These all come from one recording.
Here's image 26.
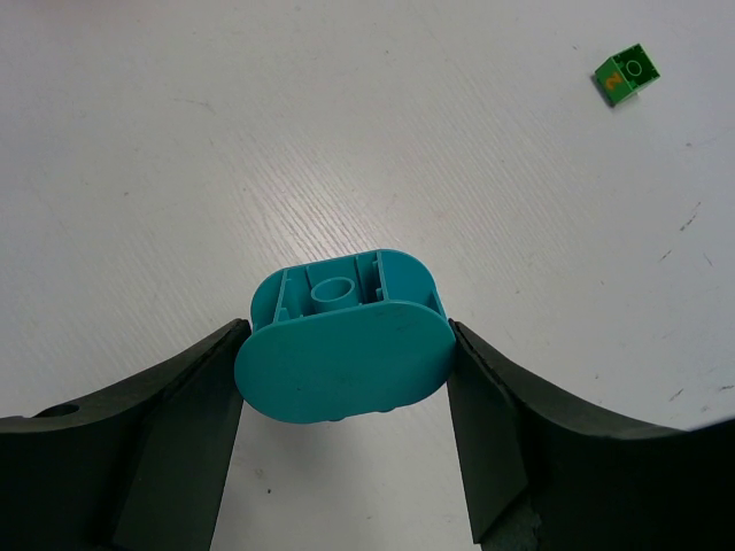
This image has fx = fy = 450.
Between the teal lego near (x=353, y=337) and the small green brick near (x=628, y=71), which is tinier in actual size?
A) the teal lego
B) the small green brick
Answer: B
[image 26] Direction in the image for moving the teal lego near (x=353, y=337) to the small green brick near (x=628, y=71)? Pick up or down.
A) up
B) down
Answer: A
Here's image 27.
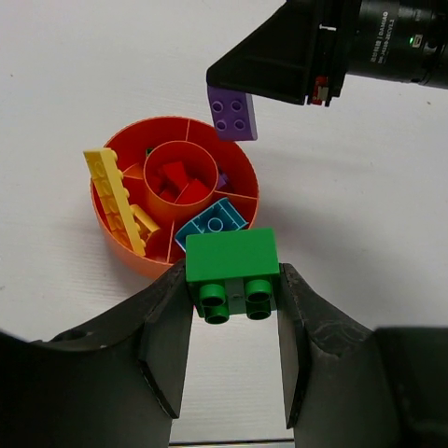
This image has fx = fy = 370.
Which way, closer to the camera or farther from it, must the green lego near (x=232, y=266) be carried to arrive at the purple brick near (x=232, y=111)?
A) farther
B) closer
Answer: A
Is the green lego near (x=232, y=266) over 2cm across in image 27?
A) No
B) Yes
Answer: B
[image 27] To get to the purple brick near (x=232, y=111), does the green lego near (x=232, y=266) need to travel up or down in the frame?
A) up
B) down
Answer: A
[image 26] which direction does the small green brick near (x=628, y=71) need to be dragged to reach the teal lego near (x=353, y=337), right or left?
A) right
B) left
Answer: B
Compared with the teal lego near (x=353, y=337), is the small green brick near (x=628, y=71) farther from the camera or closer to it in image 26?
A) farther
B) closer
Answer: A
